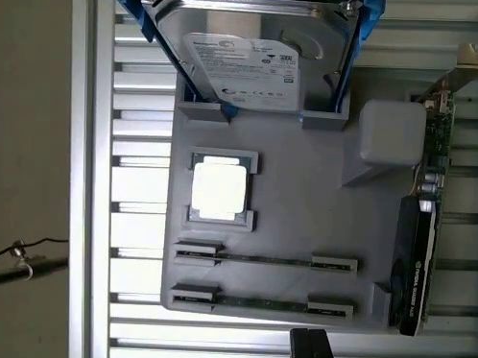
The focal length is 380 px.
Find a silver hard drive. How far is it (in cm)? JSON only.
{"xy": [261, 56], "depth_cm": 20.8}
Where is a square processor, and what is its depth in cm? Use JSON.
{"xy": [219, 186], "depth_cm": 30.0}
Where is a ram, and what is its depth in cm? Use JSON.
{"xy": [261, 302], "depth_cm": 31.0}
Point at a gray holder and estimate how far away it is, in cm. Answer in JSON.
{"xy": [289, 220], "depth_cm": 31.2}
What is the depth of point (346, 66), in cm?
21.3
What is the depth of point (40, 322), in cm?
124.9
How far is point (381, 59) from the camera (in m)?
0.314
